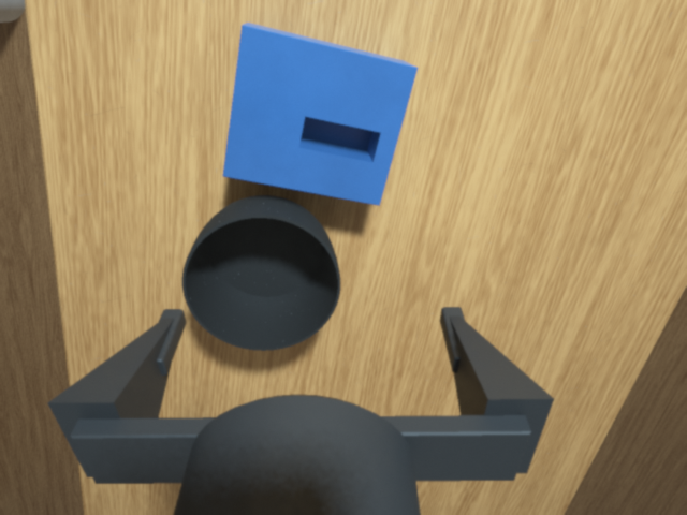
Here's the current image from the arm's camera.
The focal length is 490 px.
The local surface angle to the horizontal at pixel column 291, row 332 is 88°.
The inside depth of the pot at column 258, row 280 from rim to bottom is 2.3 inches.
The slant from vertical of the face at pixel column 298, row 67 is 90°.
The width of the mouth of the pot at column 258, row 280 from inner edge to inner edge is 4.1 inches.
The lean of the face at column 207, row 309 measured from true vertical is 3°.
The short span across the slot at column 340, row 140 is 0.8 inches.
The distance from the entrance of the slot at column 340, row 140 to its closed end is 1.1 inches.
